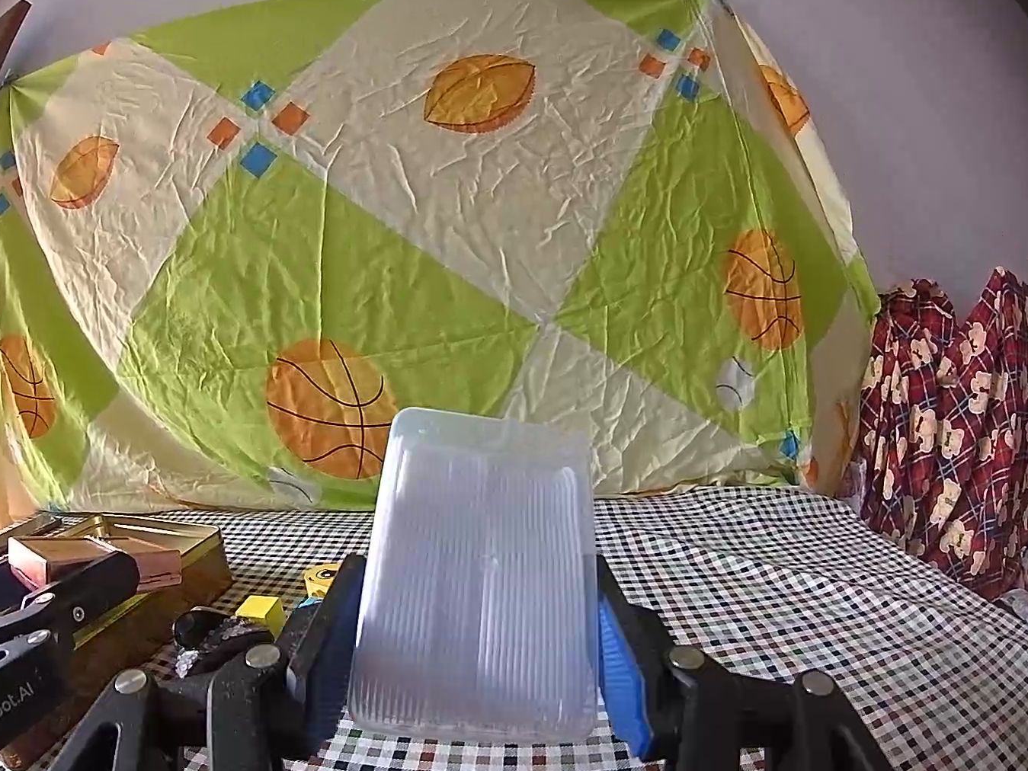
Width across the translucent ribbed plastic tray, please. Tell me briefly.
About 0.051 m.
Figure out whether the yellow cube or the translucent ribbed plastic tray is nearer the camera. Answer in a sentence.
That's the translucent ribbed plastic tray.
